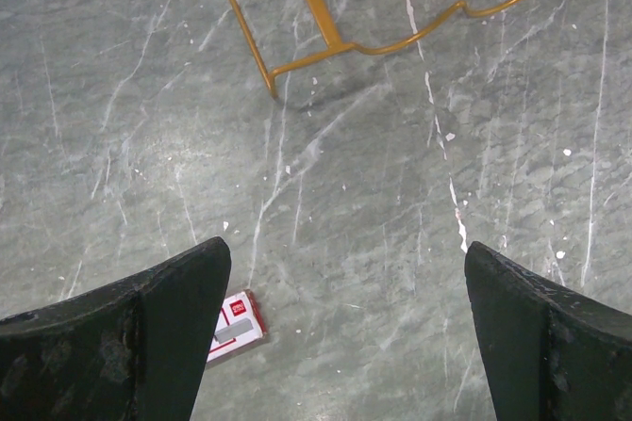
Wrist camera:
1. my fingertips and the small red-and-white box at (240, 331): how far apart?
[A] 0.121 m
[B] 0.189 m
B
